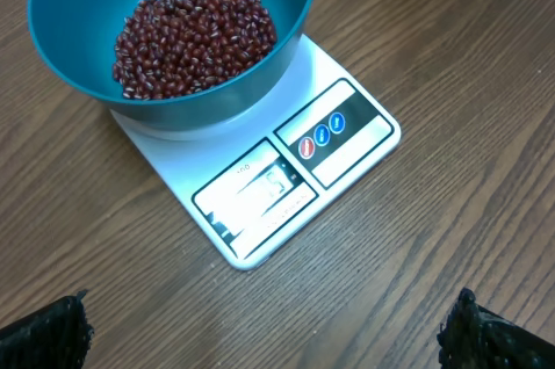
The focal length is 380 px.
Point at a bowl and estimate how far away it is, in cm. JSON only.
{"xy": [81, 5], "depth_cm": 25.1}
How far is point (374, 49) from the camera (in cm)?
30.7
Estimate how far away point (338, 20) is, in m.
0.32
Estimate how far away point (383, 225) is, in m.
0.26
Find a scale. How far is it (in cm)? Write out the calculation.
Position in the image: (254, 171)
Endpoints: (175, 197), (339, 65)
Apparent size = sqrt((339 - 175)^2 + (197 - 65)^2) = 211 px
Real size ≈ 15.1 cm
Depth = focal length * real size / apparent size = 380 * 15.1 / 211 = 27.2 cm
